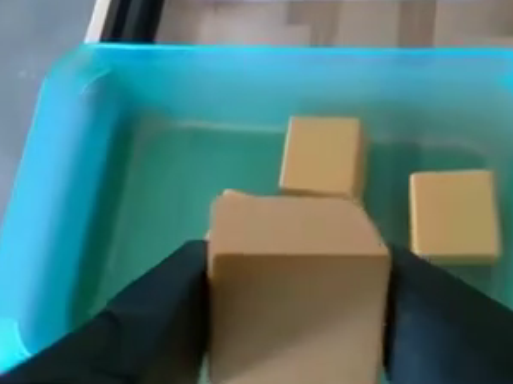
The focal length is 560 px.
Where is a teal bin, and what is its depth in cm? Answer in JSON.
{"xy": [66, 203], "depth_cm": 23.4}
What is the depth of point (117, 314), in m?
0.073
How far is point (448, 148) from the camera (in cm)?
23.0
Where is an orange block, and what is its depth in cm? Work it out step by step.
Position in the image: (297, 307)
Endpoints: (210, 303), (386, 303)
Apparent size = 386 - 210 = 176 px
Actual size ≈ 2.9 cm
Distance = focal length * actual size / apparent size = 560 * 2.9 / 176 = 9.2 cm
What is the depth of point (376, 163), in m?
0.237
